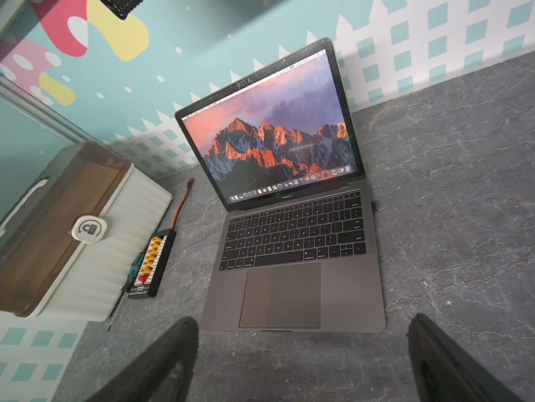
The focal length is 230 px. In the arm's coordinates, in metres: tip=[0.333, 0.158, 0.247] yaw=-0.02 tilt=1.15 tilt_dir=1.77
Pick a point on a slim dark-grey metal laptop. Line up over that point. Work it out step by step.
Slim dark-grey metal laptop: pixel (349, 288)
Going straight down, the gripper lands at: (392, 370)
Error right in the image ≈ -0.037 m
Error up in the image ≈ 0.087 m
Image right, in the arm's axes = (cos(yaw), sin(yaw)) = (cos(-0.02), sin(-0.02)) = (1.000, -0.020)
Image up, in the arm's axes = (-sin(yaw), cos(yaw)) = (0.020, 1.000)
Move = error right × image right + error up × image up = -0.037 × (1.000, -0.020) + 0.087 × (0.020, 1.000) = (-0.035, 0.088) m
Goal = tip + move = (0.333, 0.158) + (-0.035, 0.088) = (0.298, 0.246) m
Length of the move = √((-0.035)² + 0.088²) = 0.095 m
Lined up to begin with (within 0.02 m)? 0.095 ≥ 0.02, so no
